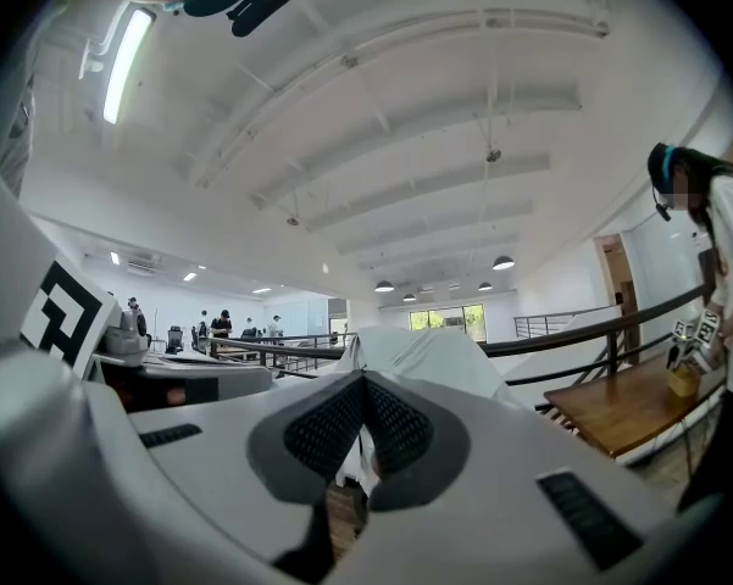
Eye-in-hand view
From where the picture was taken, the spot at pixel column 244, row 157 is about 7.2 ft away.
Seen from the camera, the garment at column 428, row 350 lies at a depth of 1.1 ft.
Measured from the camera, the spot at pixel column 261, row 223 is 12.0 ft away.
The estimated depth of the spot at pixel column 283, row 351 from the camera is 5.3 ft.
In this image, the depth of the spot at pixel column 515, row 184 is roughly 9.6 ft.
